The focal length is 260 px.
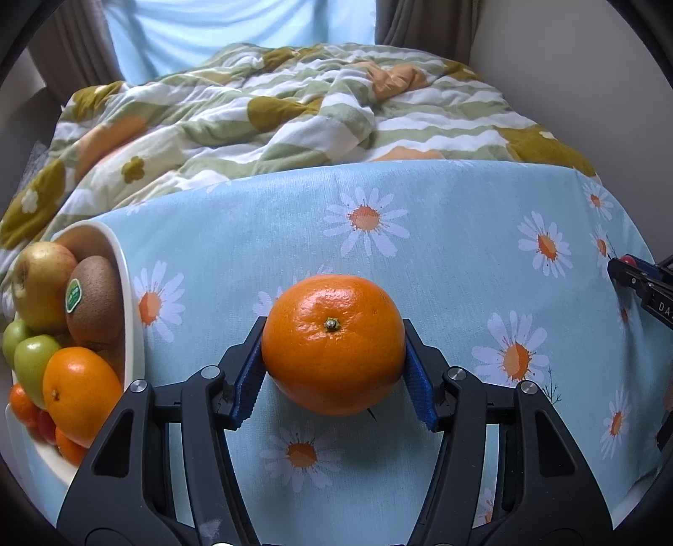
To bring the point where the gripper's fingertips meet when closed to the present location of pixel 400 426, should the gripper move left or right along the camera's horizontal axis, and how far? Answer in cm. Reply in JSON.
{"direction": "right", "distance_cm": 3.3}

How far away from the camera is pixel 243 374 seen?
2.95 inches

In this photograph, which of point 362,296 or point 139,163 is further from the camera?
point 139,163

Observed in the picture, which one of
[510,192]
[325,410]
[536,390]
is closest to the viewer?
[536,390]

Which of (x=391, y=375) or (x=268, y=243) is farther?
(x=268, y=243)

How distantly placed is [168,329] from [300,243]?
98 mm

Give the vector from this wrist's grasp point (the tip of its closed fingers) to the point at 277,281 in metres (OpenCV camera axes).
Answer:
(-0.031, -0.021, 0.012)

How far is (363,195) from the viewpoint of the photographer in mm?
170

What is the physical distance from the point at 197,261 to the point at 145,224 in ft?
0.236

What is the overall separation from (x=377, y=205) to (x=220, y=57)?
1.044 m

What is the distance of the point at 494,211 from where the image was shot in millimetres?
165

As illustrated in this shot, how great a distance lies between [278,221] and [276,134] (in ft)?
1.041

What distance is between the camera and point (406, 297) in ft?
0.449

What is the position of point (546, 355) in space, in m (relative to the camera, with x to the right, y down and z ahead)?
(0.134, 0.063, 0.114)

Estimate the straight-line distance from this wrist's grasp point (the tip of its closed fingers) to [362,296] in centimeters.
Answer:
4.7

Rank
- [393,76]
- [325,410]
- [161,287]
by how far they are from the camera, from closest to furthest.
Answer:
[325,410] < [161,287] < [393,76]

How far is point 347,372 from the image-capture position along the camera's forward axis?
0.076m

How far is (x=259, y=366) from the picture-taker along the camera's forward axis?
0.295 ft

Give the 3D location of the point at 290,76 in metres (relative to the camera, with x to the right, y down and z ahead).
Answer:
(-0.133, -0.552, 0.646)

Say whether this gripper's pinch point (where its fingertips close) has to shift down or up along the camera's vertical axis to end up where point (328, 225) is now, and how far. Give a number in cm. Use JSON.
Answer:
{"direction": "up", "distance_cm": 5.4}

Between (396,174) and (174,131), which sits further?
(174,131)

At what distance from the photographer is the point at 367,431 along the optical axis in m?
0.104

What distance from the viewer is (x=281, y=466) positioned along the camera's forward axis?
95 mm

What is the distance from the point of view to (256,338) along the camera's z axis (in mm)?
95

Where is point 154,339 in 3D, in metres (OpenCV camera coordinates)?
(-0.109, 0.051, 0.124)

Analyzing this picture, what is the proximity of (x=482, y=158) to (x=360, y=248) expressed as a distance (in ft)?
1.260

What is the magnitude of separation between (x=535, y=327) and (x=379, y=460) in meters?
0.122
